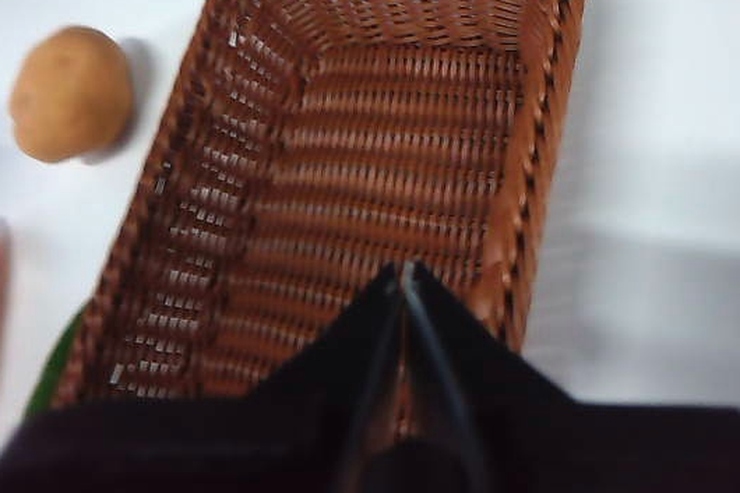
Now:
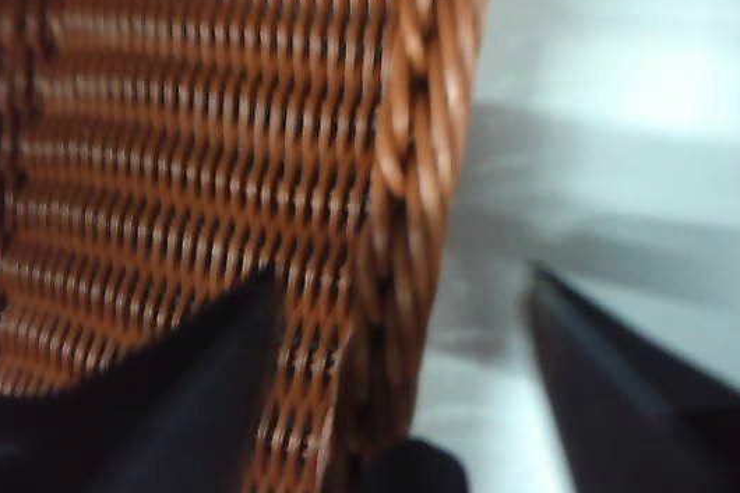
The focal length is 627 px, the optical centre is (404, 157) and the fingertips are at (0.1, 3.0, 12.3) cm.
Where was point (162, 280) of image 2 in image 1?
[348, 279]
